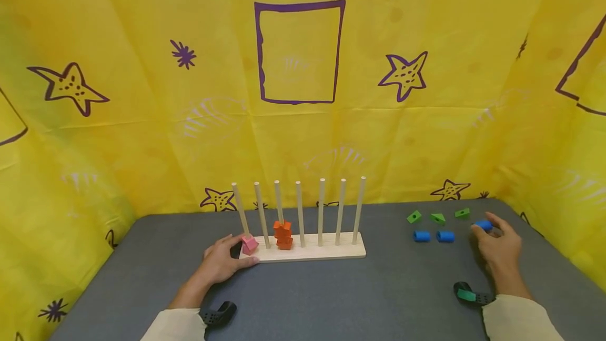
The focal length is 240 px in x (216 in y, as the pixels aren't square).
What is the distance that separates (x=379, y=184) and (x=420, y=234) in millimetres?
168

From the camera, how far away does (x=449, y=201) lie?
686 millimetres

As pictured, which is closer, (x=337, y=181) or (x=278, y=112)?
(x=278, y=112)

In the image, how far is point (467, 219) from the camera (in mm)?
620

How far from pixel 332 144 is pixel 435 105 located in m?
0.235

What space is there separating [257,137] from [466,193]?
23.65 inches

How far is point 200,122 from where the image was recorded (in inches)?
20.35

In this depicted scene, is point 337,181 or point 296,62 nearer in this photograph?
point 296,62

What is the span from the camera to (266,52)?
42.6 cm

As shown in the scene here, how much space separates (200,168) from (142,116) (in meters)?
0.165

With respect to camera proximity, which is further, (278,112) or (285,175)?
(285,175)

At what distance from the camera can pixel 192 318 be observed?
39.3cm

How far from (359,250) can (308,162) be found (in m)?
0.249

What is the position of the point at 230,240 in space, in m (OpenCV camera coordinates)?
(-0.154, 0.167, 0.532)

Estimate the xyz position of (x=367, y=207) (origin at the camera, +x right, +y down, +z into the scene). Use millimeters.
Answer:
(183, 118, 696)

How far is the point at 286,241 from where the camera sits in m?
0.534

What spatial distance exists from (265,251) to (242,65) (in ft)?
1.407

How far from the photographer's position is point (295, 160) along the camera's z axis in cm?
57.1

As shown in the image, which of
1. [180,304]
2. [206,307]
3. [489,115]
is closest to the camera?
[180,304]

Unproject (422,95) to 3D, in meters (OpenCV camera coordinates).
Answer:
(0.249, -0.174, 0.498)

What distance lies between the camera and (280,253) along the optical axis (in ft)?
1.790

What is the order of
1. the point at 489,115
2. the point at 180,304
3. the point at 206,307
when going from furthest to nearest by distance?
1. the point at 489,115
2. the point at 206,307
3. the point at 180,304

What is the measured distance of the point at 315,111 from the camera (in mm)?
503
